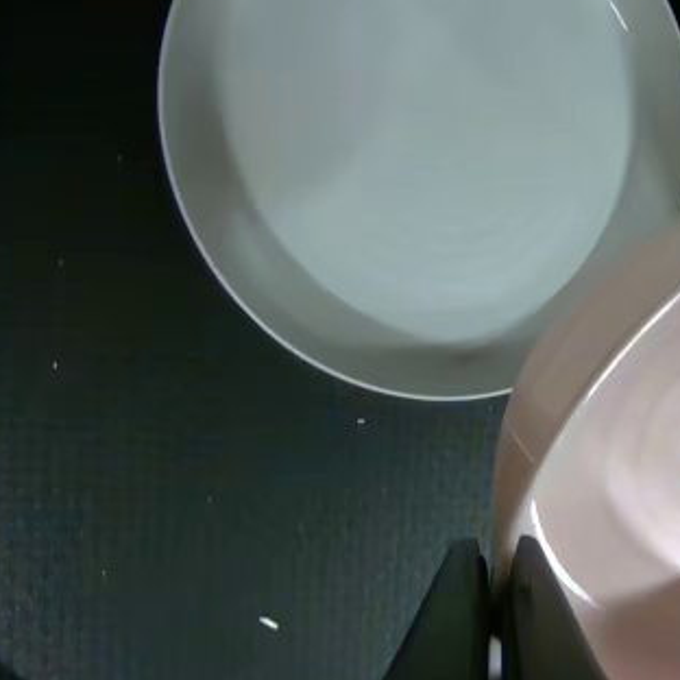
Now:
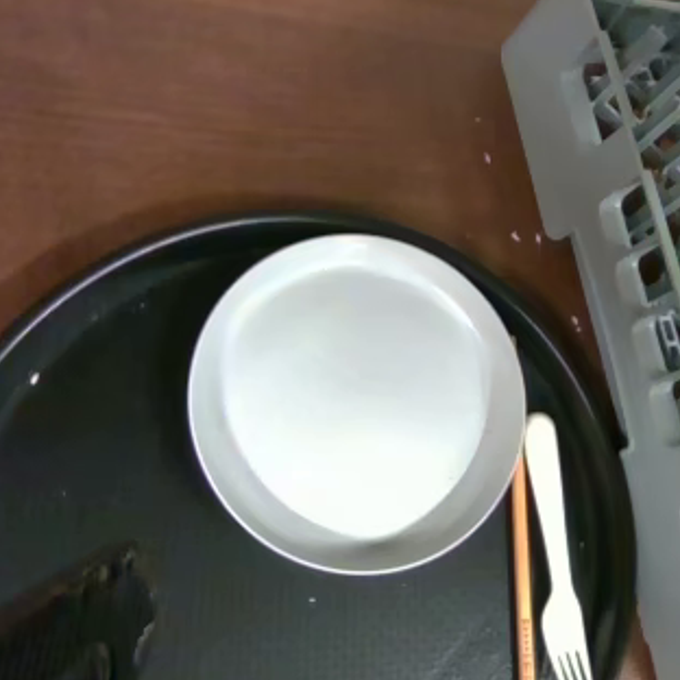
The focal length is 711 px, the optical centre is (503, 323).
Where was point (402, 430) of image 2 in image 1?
[501, 184]
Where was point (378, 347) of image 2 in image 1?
[472, 46]
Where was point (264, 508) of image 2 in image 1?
[290, 290]
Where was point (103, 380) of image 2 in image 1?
[21, 63]
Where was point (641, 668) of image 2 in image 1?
out of view
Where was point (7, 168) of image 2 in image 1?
out of view
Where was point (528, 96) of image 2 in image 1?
out of view
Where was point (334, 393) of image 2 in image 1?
[400, 116]
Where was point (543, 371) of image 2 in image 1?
out of view
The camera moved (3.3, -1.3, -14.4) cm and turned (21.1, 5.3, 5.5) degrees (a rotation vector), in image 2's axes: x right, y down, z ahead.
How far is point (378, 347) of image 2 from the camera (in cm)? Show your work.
Match in image 1: (472, 46)
Lens distortion: small
Without the rotation = (472, 46) rotated by (-21.1, -5.3, -5.5) degrees = (397, 326)
Shift in y = 326 - 347 = -21 px
Pixels from centre = 326 - 323 = 3 px
Depth = (focal length * move down - pixels from centre * move ahead) / shift = (711 * (-1.3) - 3 * (-14.4)) / (-21) = (-924.3 - (-43.2)) / (-21) = -881.1 / (-21) = 42.0 cm
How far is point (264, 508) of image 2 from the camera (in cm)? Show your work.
Match in image 1: (290, 290)
Lens distortion: small
Without the rotation = (290, 290) rotated by (-21.1, -5.3, -5.5) degrees = (211, 590)
Shift in y = 590 - 508 = 82 px
Pixels from centre = 590 - 323 = 267 px
Depth = (focal length * move down - pixels from centre * move ahead) / shift = (711 * (-1.3) - 267 * (-14.4)) / 82 = (-924.3 - (-3844.8)) / 82 = 2920.5 / 82 = 35.6 cm
